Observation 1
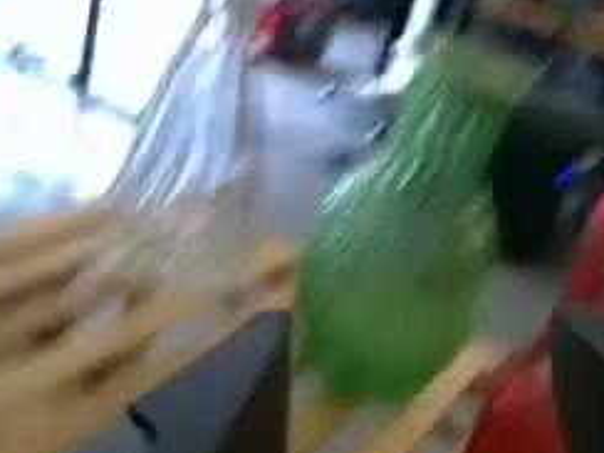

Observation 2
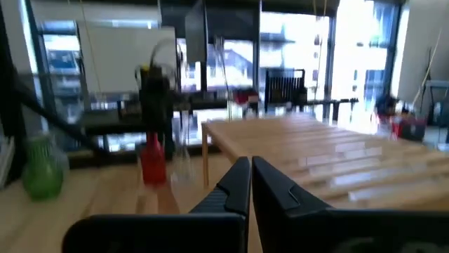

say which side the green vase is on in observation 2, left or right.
left

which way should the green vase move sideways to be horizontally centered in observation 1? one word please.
left

